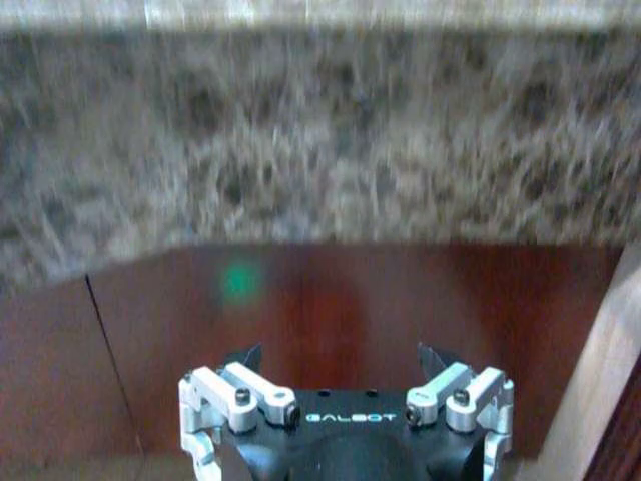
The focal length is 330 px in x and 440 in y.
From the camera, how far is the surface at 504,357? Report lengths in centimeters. 49.0 centimeters.
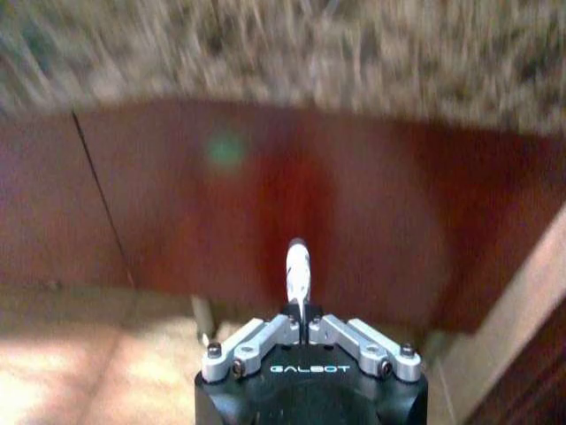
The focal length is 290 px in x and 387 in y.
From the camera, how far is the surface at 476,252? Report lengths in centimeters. 50.1 centimeters.
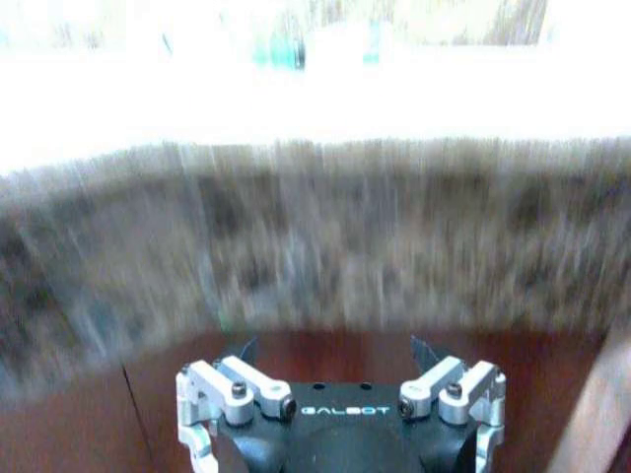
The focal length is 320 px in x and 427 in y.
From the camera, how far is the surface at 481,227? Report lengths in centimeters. 35.8 centimeters.
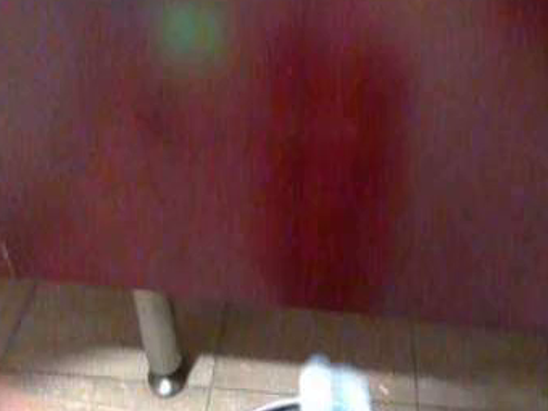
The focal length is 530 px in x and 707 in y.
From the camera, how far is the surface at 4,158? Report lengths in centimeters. 54.6 centimeters.
